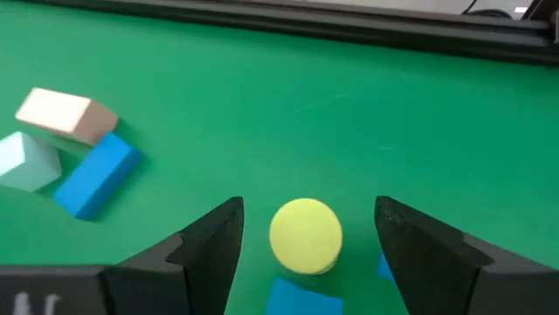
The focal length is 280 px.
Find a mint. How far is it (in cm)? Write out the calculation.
Position in the image: (25, 162)
Edge pixels: (31, 136), (31, 192)
Size in the image = 192 − 136 = 56 px
Real size ≈ 4.2 cm
Depth = focal length × real size / size in the image = 280 × 4.2 / 56 = 21.0 cm
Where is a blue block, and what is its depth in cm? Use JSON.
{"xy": [96, 175], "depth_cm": 19.7}
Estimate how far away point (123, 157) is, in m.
0.200
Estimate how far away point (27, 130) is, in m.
0.249
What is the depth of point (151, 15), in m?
0.270
